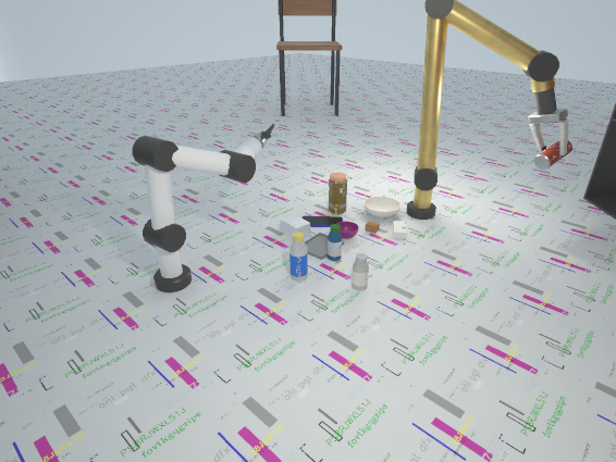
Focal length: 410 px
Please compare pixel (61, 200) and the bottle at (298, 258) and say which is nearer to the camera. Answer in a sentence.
The closer one is the bottle at (298, 258).

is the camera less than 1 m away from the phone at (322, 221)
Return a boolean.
False

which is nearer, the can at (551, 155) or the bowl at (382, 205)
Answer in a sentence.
Pretty sure it's the can.

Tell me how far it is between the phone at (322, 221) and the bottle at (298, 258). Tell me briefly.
Somewhere around 0.36 m.

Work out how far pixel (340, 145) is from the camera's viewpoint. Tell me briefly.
Around 2.27 m.

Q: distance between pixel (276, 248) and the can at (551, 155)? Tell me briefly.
About 0.91 m.

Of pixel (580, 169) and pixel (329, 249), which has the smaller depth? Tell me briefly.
Pixel (329, 249), it seems.

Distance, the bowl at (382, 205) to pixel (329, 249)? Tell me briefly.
Roughly 0.42 m.

